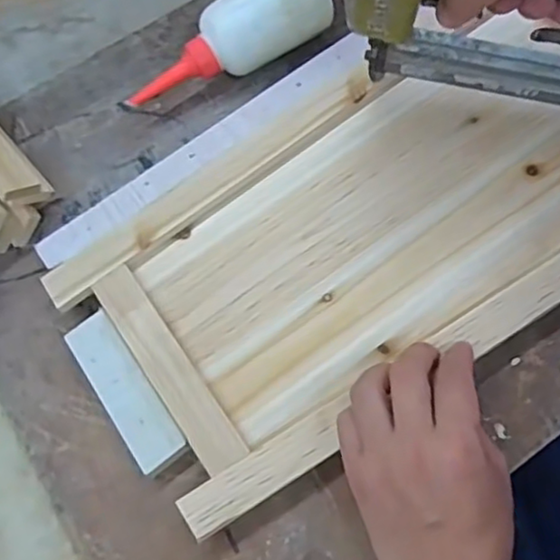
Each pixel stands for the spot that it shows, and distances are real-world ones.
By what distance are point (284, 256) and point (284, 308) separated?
0.124 ft

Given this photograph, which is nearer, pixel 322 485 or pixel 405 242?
pixel 322 485

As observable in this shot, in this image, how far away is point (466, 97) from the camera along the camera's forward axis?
473mm

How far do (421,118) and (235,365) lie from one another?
224mm

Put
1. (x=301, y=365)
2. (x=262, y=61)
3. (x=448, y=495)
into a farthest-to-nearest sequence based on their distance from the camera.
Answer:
(x=262, y=61) > (x=301, y=365) > (x=448, y=495)

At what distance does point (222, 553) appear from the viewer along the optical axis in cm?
39.4

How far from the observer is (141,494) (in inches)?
16.12

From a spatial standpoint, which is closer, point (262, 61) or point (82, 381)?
point (82, 381)

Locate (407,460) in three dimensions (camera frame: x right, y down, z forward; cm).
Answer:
(6.7, 9.5, 33.3)

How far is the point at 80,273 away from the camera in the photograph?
45.3cm

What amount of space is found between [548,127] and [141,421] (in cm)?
35.2

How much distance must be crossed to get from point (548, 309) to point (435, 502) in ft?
0.500

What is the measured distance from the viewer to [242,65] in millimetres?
498

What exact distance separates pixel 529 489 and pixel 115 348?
33.3cm

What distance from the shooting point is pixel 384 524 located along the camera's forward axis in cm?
34.8

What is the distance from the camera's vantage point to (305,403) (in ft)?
1.356

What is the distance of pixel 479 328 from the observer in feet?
1.308

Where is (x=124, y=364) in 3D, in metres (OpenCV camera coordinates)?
(-0.099, 0.055, 0.428)

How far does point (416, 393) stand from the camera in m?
0.345

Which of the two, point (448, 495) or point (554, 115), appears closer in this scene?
point (448, 495)

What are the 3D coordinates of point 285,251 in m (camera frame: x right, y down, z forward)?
(0.005, -0.019, 0.450)

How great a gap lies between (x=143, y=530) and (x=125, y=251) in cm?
18.2

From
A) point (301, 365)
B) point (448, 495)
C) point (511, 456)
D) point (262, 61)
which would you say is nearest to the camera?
point (448, 495)
